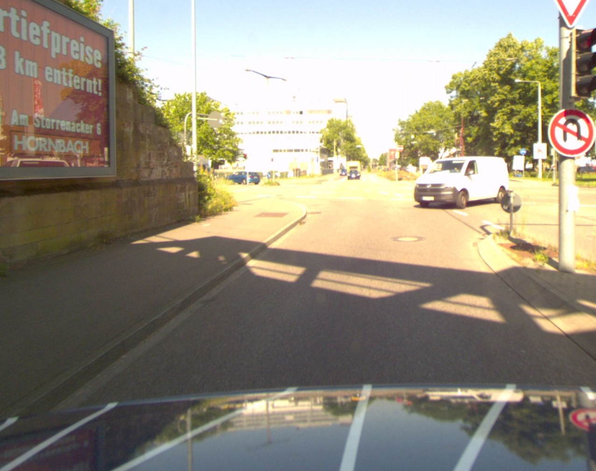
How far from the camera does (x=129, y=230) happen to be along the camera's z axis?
994 cm

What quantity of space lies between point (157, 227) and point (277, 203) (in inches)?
390

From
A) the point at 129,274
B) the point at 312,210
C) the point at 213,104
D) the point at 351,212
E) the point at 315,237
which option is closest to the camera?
the point at 129,274

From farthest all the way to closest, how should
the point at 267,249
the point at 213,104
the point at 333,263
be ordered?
the point at 213,104 → the point at 267,249 → the point at 333,263

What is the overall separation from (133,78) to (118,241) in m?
3.58

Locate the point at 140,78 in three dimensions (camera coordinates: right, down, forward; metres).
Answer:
(-3.52, -3.51, 9.80)

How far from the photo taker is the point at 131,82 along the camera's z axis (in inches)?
368

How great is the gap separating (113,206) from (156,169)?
6.39 feet

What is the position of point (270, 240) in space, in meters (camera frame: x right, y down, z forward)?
(-0.60, 0.10, 9.87)

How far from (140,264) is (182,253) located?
1004 mm

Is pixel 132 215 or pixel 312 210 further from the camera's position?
pixel 312 210

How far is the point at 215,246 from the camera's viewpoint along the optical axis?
31.0 feet

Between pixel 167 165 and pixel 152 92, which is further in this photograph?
pixel 167 165

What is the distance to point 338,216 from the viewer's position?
585 inches

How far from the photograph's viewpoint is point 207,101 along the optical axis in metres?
78.2

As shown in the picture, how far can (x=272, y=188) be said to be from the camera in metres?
34.5

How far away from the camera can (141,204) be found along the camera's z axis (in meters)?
10.3

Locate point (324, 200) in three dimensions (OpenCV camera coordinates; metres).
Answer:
(1.33, -1.72, 21.67)

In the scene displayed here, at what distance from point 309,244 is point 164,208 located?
4059 mm

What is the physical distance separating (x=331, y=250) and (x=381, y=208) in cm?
907

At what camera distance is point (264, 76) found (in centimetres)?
3770

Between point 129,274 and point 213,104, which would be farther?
point 213,104

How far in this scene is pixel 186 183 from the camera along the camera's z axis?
1265cm
